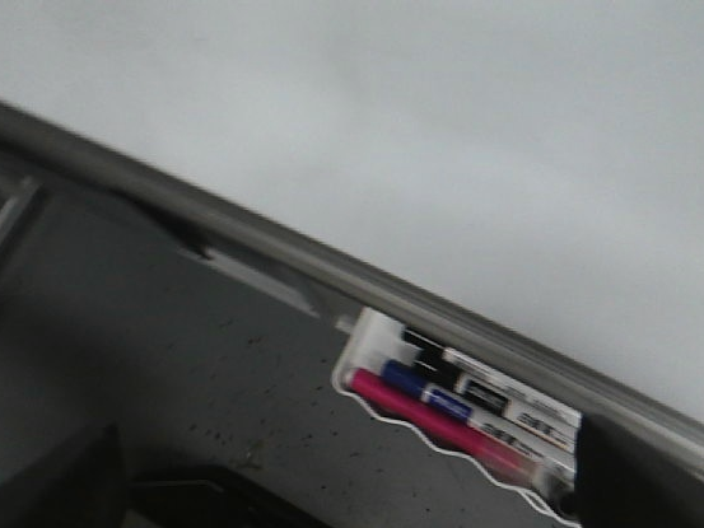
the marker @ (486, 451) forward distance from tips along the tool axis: 228 mm
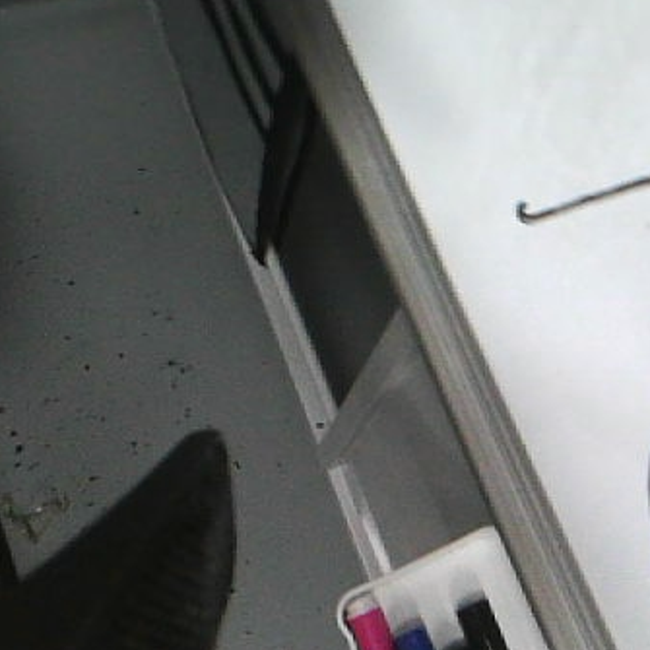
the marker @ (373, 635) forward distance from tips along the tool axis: 222 mm
